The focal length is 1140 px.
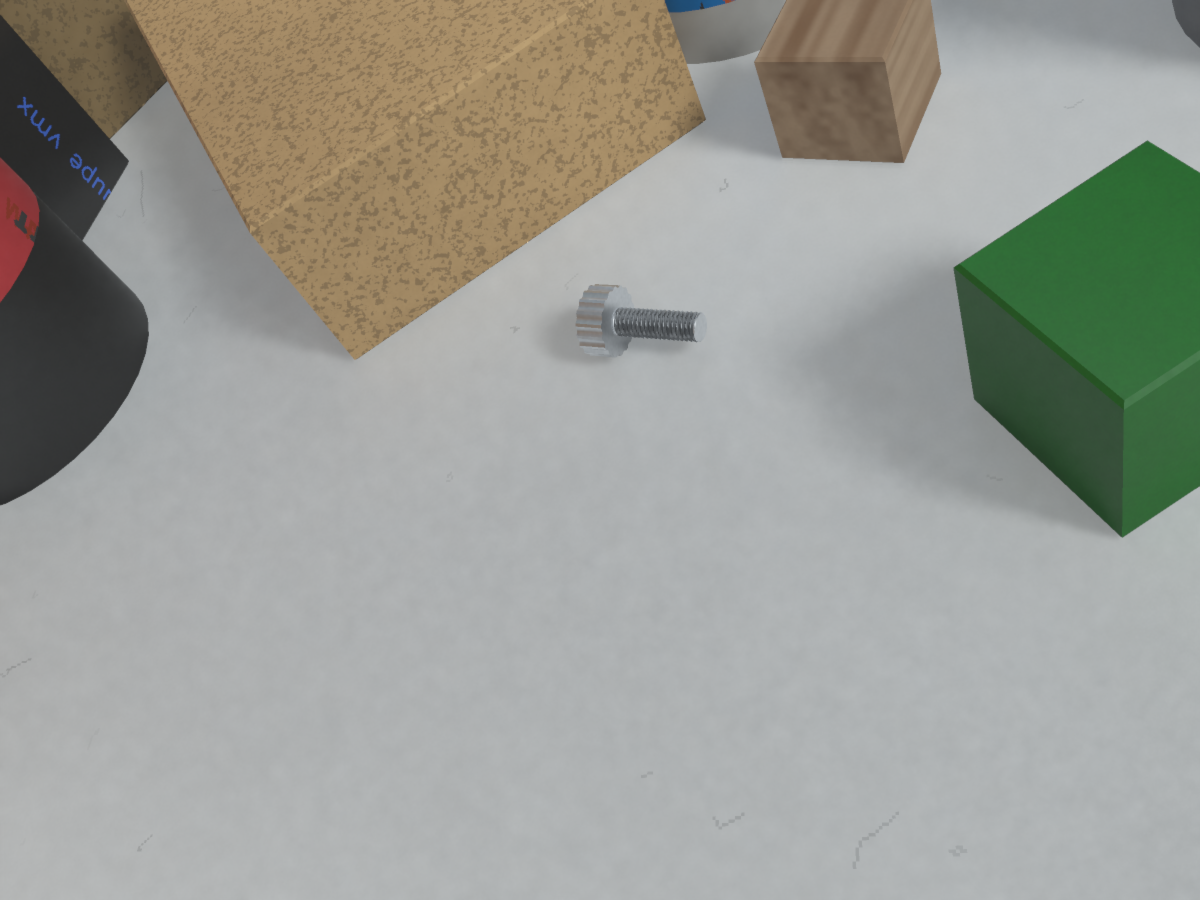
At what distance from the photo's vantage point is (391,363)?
257 mm

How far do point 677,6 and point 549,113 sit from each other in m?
0.048

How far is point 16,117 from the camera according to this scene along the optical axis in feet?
1.026

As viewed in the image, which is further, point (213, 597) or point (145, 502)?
point (145, 502)

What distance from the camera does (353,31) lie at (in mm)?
258

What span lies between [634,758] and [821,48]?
0.139 metres

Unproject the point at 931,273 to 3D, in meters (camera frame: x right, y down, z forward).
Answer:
(0.063, -0.034, 0.218)

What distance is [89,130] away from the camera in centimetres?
33.5

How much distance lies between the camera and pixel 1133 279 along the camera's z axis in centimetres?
15.9

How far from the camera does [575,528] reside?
0.699 feet

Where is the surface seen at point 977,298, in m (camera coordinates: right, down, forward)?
(0.056, -0.023, 0.171)

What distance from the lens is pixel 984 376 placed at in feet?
0.614

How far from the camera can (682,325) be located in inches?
8.66

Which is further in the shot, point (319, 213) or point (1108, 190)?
point (319, 213)

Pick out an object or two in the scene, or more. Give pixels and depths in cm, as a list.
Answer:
- bolt (622, 322): 22.6 cm

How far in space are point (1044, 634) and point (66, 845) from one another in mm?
177

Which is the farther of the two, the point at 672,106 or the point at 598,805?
the point at 672,106

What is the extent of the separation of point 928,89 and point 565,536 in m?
0.122
